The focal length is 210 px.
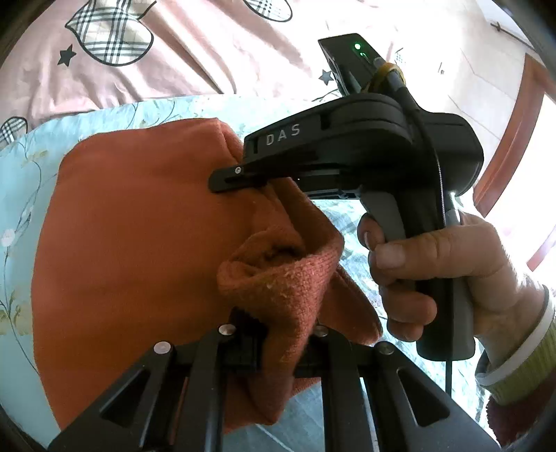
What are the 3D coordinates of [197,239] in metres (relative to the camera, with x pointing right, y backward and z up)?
(-0.050, -0.136, -0.004)

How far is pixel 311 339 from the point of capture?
0.08 m

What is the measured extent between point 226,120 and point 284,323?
33.2cm

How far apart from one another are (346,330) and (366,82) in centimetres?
13.8

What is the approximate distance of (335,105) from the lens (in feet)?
0.22

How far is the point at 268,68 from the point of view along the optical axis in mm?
339

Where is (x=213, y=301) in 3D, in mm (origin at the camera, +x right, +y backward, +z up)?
(-35, -117, -39)

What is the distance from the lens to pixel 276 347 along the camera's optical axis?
0.248ft

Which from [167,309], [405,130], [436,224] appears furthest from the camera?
[167,309]

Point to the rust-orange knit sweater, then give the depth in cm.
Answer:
[139, 243], 12.9 cm

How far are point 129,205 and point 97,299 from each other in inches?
3.07

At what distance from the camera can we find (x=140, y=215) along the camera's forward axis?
5.54 inches

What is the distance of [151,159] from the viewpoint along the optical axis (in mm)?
172

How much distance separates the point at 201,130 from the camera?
191 mm

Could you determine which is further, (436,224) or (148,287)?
(148,287)

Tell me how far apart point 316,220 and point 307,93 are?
427 mm

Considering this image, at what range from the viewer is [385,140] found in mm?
65

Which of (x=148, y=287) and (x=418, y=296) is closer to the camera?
(x=418, y=296)
